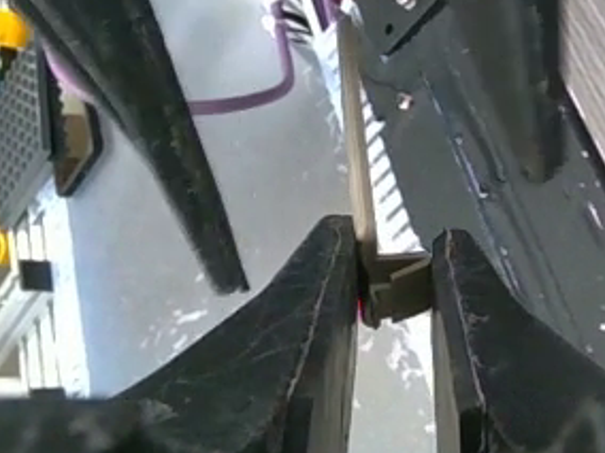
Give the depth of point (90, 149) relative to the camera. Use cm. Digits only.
77.9
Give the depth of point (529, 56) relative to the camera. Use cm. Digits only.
15.0
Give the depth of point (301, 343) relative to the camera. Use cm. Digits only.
9.2
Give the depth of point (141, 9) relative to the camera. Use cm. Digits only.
13.3
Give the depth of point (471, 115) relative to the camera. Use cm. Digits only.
42.6
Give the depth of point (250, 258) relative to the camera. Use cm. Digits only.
56.9
